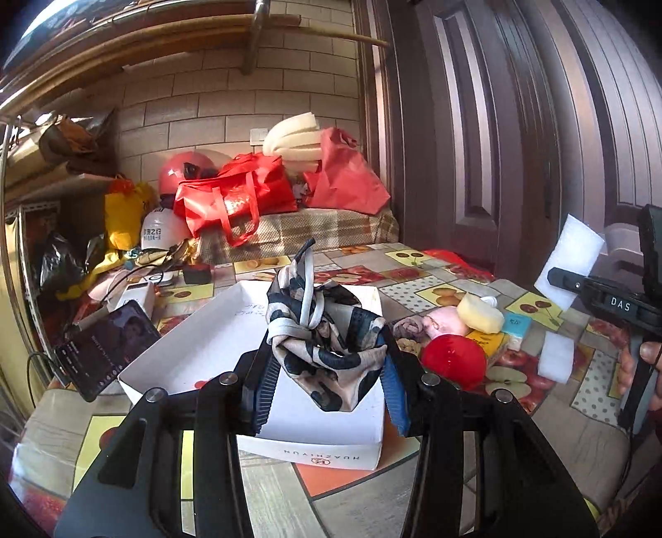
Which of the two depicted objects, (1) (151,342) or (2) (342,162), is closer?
(1) (151,342)

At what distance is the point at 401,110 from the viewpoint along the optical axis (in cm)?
83.7

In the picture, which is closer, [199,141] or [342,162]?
[342,162]

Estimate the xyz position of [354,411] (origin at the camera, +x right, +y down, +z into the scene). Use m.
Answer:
(0.025, 0.129, 0.207)

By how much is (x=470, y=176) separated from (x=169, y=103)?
132.7 cm

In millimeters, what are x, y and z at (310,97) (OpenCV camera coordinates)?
(-84, -853, 1046)

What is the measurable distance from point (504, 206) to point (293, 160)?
0.772 m

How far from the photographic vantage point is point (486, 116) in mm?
648

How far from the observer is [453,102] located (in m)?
0.767

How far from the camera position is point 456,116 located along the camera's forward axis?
30.52 inches

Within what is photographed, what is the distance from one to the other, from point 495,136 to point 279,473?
999 mm

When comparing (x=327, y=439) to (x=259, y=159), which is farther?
(x=259, y=159)

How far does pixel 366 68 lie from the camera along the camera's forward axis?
0.916m

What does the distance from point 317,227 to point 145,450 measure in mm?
855

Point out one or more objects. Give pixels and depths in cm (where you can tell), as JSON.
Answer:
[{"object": "open white cardboard box", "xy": [199, 351], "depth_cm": 29.1}, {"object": "knotted cream-and-navy patterned fabric scarf", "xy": [326, 348]}]

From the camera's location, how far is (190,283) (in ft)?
1.812

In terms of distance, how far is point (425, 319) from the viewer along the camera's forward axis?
1.025 feet

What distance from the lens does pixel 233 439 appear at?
55 mm
